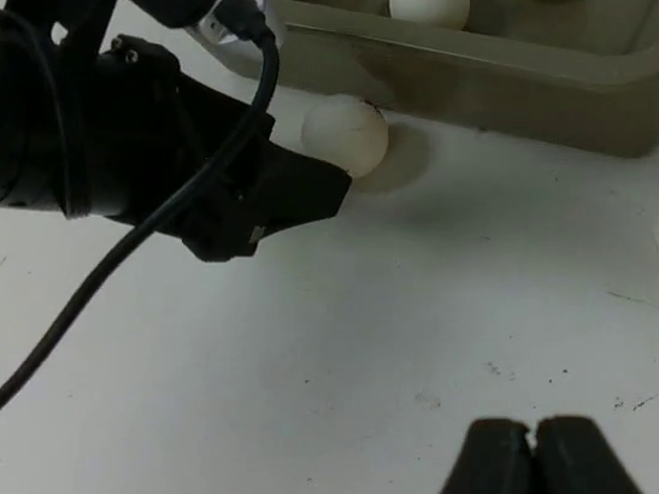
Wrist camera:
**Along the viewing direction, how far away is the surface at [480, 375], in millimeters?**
That's 444 mm.

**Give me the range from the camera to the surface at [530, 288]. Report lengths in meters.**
Estimated at 0.459 m.

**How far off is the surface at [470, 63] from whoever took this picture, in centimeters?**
Roughly 42.6 cm.

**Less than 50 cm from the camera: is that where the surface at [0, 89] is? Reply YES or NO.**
YES

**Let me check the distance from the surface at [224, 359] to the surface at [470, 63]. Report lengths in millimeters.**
About 171 mm apart.

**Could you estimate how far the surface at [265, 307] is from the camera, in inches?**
19.8 in, roughly.

